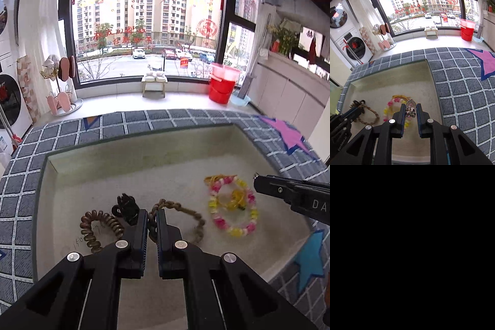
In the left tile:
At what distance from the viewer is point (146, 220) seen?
103 mm

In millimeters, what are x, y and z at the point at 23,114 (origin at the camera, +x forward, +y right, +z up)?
(1007, -1361, 534)

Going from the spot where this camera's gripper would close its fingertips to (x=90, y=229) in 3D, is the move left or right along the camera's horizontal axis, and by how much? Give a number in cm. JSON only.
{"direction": "left", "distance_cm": 5.4}

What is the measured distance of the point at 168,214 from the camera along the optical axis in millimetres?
156

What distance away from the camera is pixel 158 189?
0.176 meters

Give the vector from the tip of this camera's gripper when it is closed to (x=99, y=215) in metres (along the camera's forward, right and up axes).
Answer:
(0.005, -0.051, -0.006)

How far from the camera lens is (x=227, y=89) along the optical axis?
5.086 feet

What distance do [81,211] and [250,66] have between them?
225.9 centimetres

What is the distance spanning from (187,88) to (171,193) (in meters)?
1.902

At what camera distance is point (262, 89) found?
149.7 cm

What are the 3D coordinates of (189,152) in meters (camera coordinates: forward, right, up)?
(0.221, 0.035, 0.019)

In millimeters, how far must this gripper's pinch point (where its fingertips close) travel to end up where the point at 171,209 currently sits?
37

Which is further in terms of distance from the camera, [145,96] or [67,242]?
[145,96]

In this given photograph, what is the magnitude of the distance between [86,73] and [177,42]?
1.116 meters

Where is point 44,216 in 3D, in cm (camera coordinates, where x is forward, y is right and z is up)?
(12.1, -12.4, -5.2)

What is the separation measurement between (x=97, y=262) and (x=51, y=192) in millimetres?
140

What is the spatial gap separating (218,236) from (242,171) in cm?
11.0

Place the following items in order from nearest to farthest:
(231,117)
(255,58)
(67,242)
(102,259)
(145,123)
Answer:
(102,259)
(67,242)
(145,123)
(231,117)
(255,58)

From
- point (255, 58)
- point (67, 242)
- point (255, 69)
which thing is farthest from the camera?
point (255, 69)

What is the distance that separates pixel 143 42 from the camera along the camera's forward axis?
53.32 inches

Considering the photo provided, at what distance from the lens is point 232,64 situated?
63.63 inches

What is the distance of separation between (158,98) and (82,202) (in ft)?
5.433

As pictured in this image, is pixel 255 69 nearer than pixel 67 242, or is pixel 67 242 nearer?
pixel 67 242

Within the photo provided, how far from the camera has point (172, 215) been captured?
0.156 m

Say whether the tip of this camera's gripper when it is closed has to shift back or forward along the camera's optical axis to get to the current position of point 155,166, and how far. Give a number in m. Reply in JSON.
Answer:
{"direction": "forward", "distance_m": 0.072}

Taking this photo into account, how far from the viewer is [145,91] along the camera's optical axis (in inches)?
64.33

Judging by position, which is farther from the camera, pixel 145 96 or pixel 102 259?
pixel 145 96
